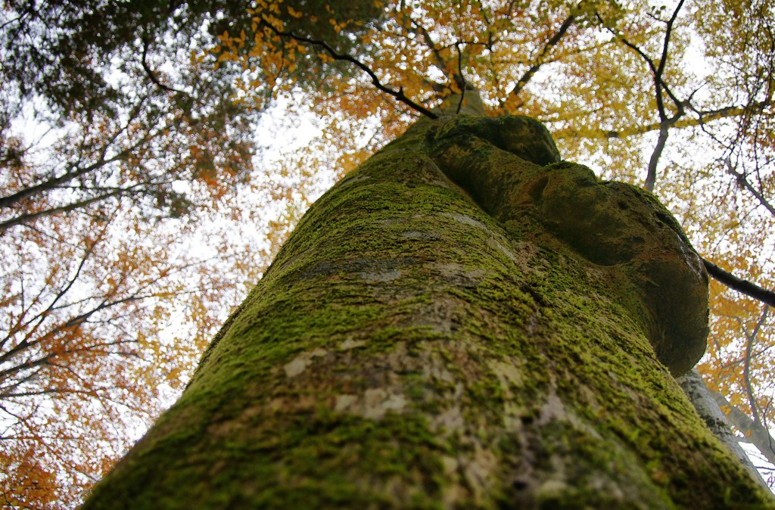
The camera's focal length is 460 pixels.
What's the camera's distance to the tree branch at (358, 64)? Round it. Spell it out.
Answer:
Three hundred thirty-eight centimetres.
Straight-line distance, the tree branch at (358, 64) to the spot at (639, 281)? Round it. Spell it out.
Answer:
Two hundred forty-five centimetres.
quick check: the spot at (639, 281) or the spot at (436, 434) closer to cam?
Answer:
The spot at (436, 434).
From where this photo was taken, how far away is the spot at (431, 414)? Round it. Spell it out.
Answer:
Ninety-eight centimetres.
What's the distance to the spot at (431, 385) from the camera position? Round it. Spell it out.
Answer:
One hundred five centimetres.
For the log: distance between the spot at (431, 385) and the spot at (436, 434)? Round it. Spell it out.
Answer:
Twelve centimetres.
